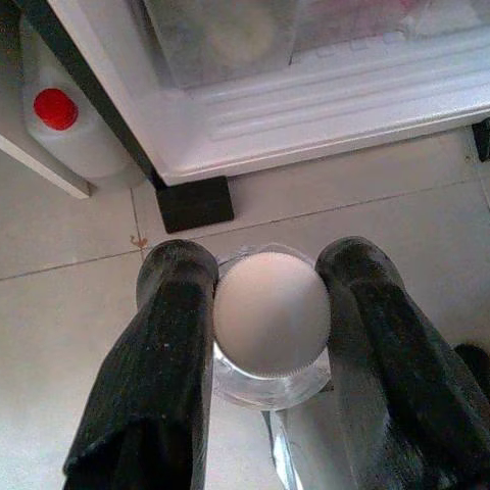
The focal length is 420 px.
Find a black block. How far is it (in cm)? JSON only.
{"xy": [196, 202], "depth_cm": 62.8}
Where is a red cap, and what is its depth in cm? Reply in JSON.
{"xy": [63, 116], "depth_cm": 43.7}
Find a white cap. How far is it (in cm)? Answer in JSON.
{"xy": [272, 313], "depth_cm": 8.9}
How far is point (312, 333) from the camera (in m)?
0.09
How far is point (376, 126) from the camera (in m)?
0.59
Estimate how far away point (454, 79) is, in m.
0.58
